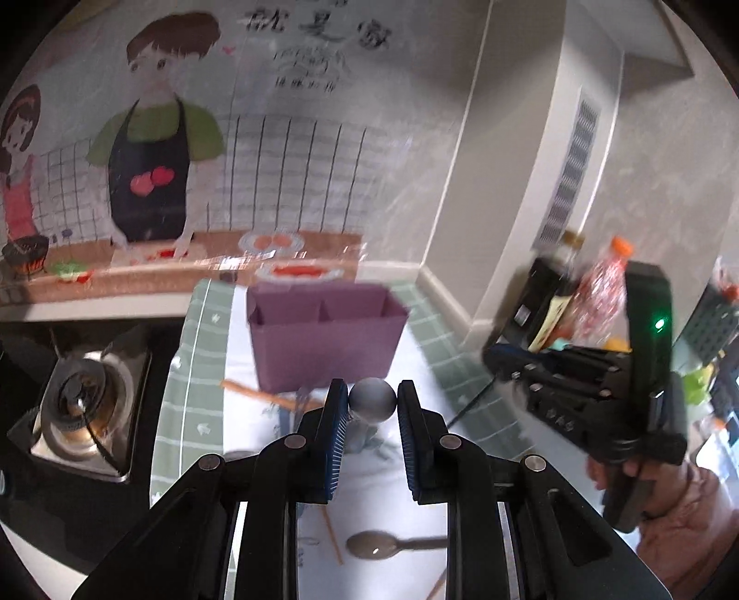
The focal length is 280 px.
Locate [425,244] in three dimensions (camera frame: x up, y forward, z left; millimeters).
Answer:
(142, 581, -114)

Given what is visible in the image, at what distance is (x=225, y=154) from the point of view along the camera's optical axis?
350mm

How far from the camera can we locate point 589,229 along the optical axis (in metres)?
0.394

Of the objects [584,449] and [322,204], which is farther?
[322,204]

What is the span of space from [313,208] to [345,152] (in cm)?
11.3

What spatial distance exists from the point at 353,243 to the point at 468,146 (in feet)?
0.948

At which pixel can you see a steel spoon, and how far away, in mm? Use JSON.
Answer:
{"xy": [372, 400], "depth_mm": 116}

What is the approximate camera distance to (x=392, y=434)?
0.326 meters

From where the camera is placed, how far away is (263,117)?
33.5 centimetres

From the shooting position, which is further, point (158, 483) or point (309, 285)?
point (309, 285)

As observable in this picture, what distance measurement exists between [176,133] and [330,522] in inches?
21.76

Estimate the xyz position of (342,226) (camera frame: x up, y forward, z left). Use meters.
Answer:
(0.156, 0.499, 0.051)

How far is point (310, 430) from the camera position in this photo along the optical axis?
84mm

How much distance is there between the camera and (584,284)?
34.4 cm

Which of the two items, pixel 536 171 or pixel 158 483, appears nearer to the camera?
pixel 158 483

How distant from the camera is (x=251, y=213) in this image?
0.426 meters

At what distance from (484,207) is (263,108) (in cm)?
38.7

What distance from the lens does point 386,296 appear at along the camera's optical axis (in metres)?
0.385
